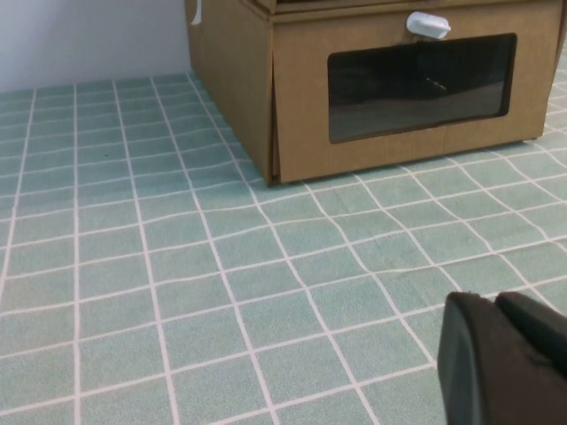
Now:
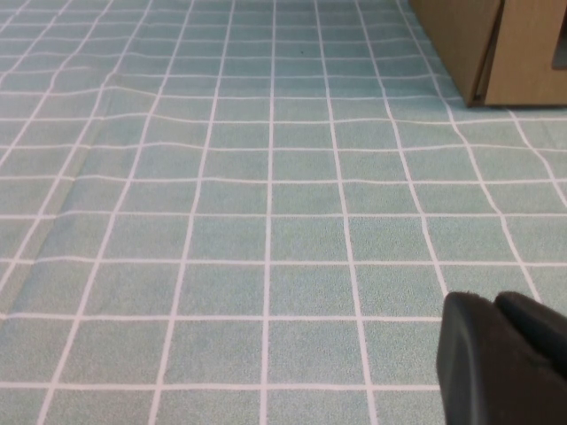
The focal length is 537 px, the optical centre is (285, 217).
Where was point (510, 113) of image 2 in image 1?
[306, 187]
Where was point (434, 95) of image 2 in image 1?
[238, 179]
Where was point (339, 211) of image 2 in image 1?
[152, 318]
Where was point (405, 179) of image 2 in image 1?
[217, 269]
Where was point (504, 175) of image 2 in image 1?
[306, 248]
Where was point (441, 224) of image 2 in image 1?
[253, 309]
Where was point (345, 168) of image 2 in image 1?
[157, 270]
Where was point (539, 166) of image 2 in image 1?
[335, 232]
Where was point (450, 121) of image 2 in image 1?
[255, 203]
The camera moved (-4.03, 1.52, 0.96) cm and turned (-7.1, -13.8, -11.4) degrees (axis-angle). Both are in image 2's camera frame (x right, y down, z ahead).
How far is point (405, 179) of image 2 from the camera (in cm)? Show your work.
In image 1: (217, 269)
Lens distortion: small
Corrected for the turn = (217, 269) rotated by (7.1, 13.8, 11.4) degrees = (344, 201)
Shift in x = 344 - 405 = -61 px
Pixels from centre = 344 - 285 = 59 px
Depth = (focal length * move right - pixels from centre * move ahead) / shift = (537 * (-4.03) - 59 * 0.96) / (-61) = (-2164.11 - 56.64) / (-61) = -2220.75 / (-61) = 36.4 cm
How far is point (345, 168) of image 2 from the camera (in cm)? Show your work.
In image 1: (157, 270)
Lens distortion: small
Corrected for the turn = (157, 270) rotated by (7.1, 13.8, 11.4) degrees = (287, 190)
Shift in x = 287 - 345 = -58 px
Pixels from centre = 287 - 285 = 2 px
Depth = (focal length * move right - pixels from centre * move ahead) / shift = (537 * (-4.03) - 2 * 0.96) / (-58) = (-2164.11 - 1.92) / (-58) = -2166.03 / (-58) = 37.3 cm
